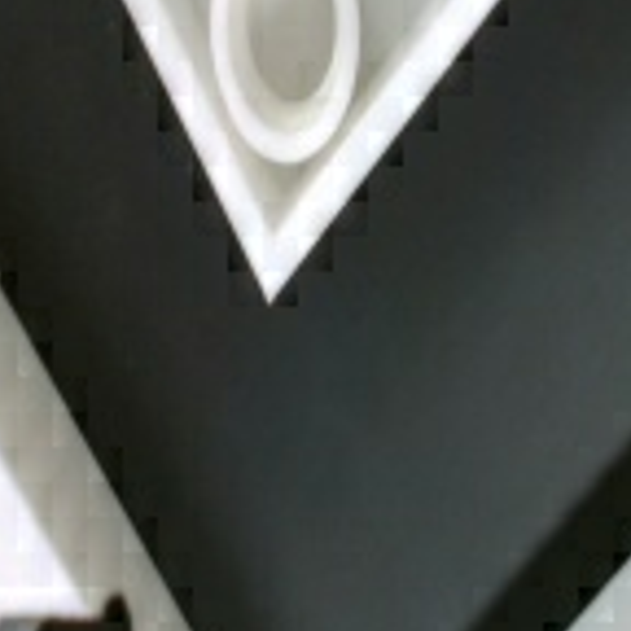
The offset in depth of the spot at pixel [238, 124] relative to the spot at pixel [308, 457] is -1.7 inches.
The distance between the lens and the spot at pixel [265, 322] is 7.6 inches.
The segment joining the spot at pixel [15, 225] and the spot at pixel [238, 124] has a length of 2.9 inches.
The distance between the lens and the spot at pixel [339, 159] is 6.1 inches.
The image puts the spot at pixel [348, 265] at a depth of 7.5 inches.
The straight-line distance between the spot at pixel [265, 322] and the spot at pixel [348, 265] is 1.0 inches.
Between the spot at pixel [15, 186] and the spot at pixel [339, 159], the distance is 3.6 inches.
